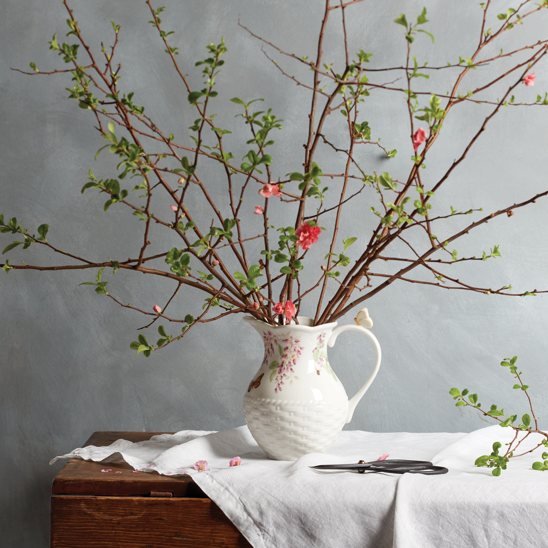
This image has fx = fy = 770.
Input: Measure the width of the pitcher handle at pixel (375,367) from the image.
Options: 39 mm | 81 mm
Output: 81 mm
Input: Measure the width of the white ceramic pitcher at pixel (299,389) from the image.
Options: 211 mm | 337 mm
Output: 211 mm
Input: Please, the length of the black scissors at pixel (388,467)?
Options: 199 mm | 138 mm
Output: 199 mm
